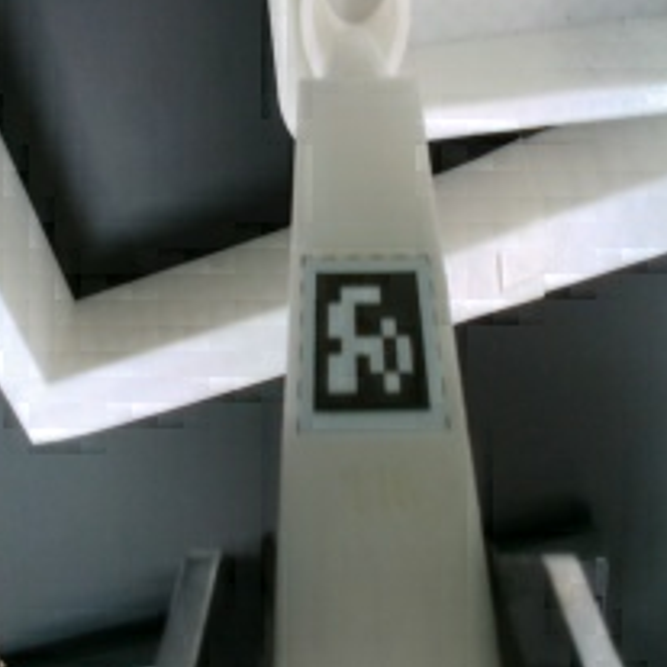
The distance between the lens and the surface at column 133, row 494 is 11.8 inches.
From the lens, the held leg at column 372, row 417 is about 3.1 inches away.
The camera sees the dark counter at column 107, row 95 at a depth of 7.9 inches.
